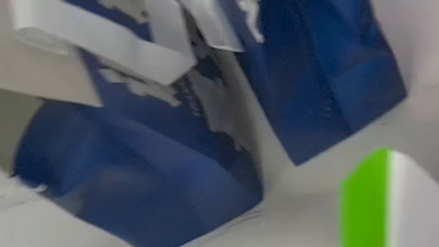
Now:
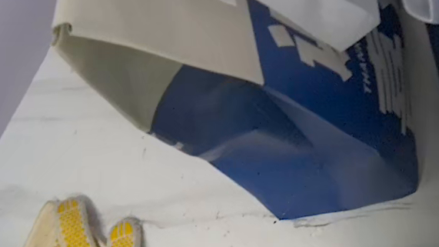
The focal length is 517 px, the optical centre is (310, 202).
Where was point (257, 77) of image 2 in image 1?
[97, 103]
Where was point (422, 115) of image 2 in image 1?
[253, 137]
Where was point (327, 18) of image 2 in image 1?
[148, 60]
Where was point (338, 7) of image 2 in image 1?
[156, 51]
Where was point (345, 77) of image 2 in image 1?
[174, 104]
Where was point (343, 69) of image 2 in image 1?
[171, 99]
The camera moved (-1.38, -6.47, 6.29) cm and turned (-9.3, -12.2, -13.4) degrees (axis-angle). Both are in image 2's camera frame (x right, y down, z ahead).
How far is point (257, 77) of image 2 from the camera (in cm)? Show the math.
Match in image 1: (97, 103)
Lens distortion: small, but non-square pixels can throw off triangulation
Depth by eye: about 21.9 cm
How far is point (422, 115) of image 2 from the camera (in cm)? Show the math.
Match in image 1: (253, 137)
Lens distortion: small, but non-square pixels can throw off triangulation
Depth by eye: about 38.7 cm
